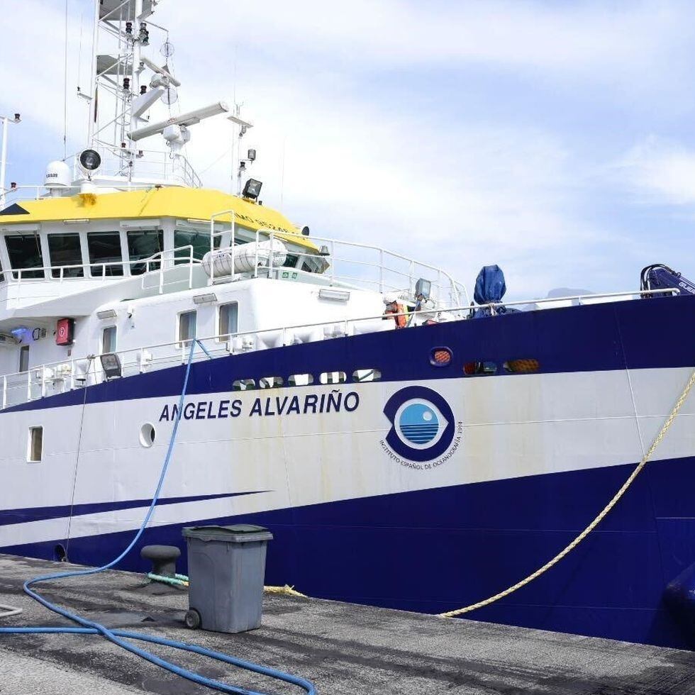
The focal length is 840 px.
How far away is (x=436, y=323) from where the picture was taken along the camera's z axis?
30.3ft

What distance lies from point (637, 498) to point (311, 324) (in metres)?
4.64

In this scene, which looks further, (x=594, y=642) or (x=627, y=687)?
(x=594, y=642)

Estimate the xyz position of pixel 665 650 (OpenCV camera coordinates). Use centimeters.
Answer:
(276, 263, 729)

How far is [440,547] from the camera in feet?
29.8

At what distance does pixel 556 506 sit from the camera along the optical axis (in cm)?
859

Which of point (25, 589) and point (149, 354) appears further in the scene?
point (149, 354)

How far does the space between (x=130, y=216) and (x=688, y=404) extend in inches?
396

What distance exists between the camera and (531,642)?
7.56 m

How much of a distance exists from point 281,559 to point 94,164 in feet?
32.8

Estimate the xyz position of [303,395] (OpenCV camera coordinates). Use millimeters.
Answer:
(-524, 575, 10109)

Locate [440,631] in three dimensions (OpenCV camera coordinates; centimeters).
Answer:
(88, 270, 800)

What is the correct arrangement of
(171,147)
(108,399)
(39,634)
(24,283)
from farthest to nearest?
(171,147) → (24,283) → (108,399) → (39,634)

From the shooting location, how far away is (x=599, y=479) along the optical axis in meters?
8.45

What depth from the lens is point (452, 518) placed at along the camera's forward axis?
905cm

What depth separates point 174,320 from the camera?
1266cm

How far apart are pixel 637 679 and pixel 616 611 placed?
200 centimetres

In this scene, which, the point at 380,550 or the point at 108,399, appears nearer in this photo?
the point at 380,550

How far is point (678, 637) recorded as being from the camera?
809cm

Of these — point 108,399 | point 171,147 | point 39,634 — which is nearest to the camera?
point 39,634

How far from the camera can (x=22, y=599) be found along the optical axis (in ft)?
30.5

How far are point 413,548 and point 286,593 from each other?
177 centimetres

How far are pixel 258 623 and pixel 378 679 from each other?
6.06 ft
